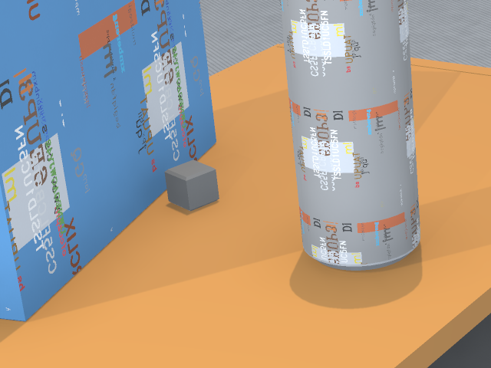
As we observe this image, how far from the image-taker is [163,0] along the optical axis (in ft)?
2.257

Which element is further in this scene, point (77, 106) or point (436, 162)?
point (436, 162)

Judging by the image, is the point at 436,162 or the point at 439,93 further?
the point at 439,93

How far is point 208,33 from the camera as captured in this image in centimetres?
438.5

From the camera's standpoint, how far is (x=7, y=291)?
1.908 ft

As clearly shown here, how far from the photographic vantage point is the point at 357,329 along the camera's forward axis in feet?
1.805

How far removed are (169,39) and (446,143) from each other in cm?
15.7

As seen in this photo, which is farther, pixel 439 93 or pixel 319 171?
pixel 439 93

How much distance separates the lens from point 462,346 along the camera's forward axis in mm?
764

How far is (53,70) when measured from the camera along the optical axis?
1.945 ft

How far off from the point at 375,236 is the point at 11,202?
0.509 feet

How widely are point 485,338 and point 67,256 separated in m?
0.271

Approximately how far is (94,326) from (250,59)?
13.99 inches

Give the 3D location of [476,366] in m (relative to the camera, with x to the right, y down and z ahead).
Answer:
(0.125, 0.099, 0.744)

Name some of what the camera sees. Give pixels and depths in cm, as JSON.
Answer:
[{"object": "block", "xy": [192, 185], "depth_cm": 67.1}]

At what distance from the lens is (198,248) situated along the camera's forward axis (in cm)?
63.5

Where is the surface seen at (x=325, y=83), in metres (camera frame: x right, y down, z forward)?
(0.033, -0.041, 0.563)

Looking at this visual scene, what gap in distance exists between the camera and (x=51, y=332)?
0.574 m
